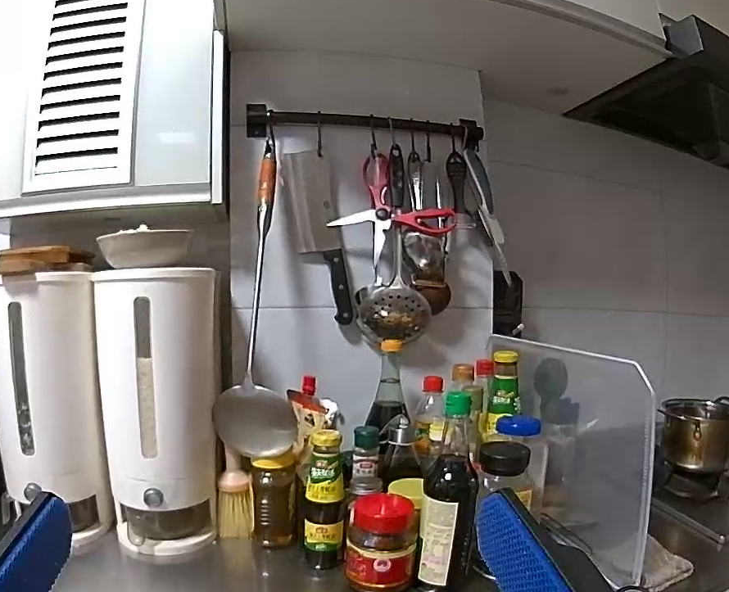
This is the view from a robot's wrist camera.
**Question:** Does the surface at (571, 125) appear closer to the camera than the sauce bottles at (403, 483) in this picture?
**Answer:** No

